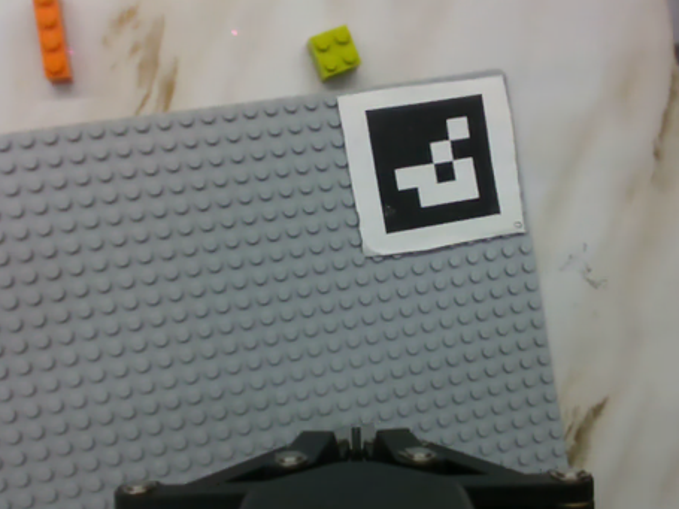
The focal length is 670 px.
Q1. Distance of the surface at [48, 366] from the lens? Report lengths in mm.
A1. about 250 mm

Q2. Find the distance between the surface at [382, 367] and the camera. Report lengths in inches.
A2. about 10.8 in

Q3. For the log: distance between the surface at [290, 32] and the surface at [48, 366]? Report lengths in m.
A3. about 0.155 m

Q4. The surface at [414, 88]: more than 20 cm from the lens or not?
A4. yes

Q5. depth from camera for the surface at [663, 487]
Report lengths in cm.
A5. about 29.9 cm

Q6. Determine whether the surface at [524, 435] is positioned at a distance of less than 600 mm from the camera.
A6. yes

